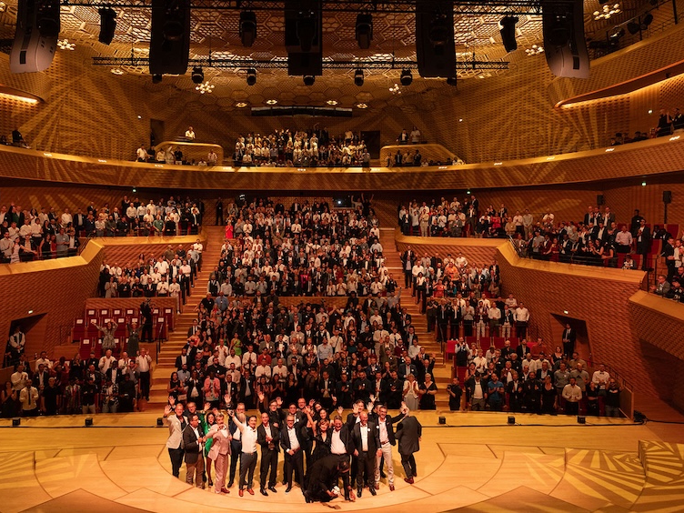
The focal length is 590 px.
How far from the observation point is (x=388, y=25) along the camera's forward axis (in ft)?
57.4

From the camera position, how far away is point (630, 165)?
16.7 metres

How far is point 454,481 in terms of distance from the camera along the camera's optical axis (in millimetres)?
8872

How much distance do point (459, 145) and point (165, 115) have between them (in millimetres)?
12929

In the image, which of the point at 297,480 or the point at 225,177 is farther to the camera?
the point at 225,177

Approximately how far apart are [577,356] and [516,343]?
223 centimetres

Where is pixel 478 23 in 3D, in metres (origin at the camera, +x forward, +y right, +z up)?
(17.66, 4.04, 6.91)

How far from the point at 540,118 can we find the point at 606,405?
12149 millimetres

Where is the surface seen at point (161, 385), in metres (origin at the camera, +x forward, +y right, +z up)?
(13.44, -4.16, -2.96)

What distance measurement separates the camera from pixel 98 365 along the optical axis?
12.7 metres

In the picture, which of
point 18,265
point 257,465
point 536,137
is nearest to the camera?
point 257,465

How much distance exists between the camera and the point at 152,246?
768 inches

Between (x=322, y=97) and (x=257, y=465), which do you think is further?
(x=322, y=97)

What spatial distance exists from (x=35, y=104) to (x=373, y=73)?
12.0 metres

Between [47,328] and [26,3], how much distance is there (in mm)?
8671

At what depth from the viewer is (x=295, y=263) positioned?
57.9ft

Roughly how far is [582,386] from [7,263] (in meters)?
13.5

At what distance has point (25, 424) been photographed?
1114 cm

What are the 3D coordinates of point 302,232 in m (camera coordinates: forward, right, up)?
(20.06, -1.36, 0.82)

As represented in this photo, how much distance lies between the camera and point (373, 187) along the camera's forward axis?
987 inches

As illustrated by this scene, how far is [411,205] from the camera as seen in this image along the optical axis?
71.1 feet

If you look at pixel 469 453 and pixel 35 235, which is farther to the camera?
pixel 35 235

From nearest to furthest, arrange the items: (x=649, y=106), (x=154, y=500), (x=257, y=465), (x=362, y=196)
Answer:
(x=154, y=500)
(x=257, y=465)
(x=649, y=106)
(x=362, y=196)
